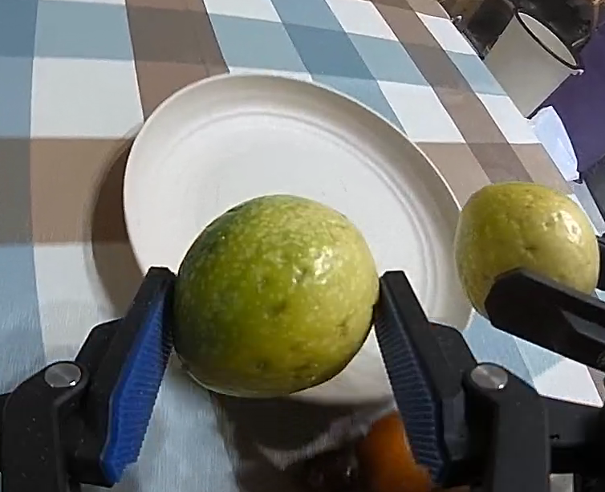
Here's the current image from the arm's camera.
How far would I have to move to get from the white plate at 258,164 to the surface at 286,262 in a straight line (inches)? 7.1 inches.
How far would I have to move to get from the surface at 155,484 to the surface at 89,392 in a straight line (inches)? 4.7 inches.
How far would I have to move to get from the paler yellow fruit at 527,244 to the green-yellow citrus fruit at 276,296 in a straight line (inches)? 3.1 inches.
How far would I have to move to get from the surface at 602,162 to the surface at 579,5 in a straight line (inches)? 20.9 inches.
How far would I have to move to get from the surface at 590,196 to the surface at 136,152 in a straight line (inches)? 59.6 inches.
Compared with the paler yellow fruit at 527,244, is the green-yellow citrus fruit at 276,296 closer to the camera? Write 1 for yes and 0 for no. 1
